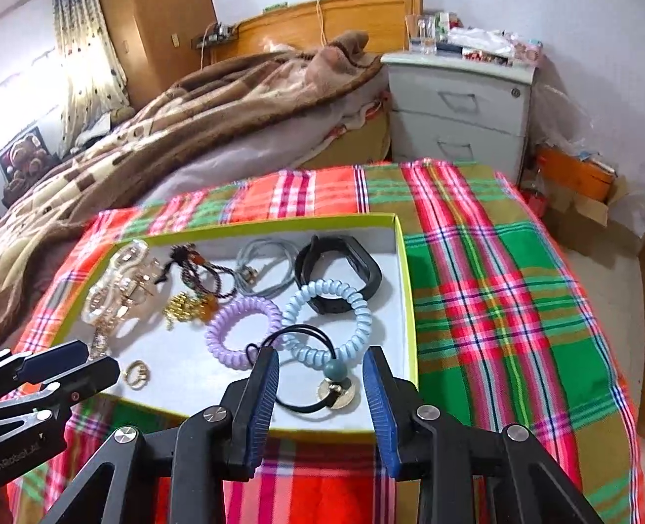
Quick one: depth of the spot at pixel (544, 282)? -> Around 0.182 metres
How far off is the spot at pixel (231, 38) from whoever took this picture? -> Around 1.401 metres
does the camera sit more than 1 metre from the spot at pixel (277, 161) -> Nope
What distance is the spot at pixel (407, 500) from the camera at? -> Around 0.109 metres
What distance separates the spot at pixel (531, 366) from the camera? -> Around 0.144 metres
